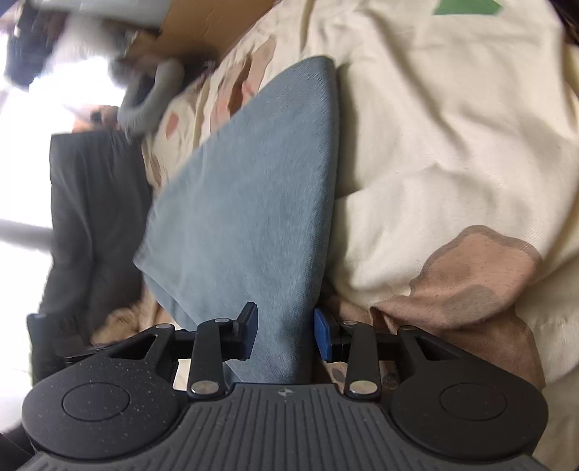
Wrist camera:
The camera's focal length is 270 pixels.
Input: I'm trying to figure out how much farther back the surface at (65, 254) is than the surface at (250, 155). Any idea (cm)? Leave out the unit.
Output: 44.2
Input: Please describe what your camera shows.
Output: A black gripper is at a folded grey-blue cloth lying on a cream sheet with brown shapes, with a blurry room off to the left.
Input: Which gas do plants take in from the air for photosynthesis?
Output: Plants take in carbon dioxide for photosynthesis.
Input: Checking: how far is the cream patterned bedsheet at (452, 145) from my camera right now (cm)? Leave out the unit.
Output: 11.1
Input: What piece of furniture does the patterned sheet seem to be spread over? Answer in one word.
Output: Bed
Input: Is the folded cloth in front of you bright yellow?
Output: No, the folded cloth is dark grey-blue.
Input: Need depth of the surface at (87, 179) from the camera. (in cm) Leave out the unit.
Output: 72.0
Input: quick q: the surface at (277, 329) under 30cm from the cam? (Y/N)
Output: Y
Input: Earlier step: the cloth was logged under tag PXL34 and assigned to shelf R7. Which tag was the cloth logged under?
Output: The cloth was logged under tag PXL34.
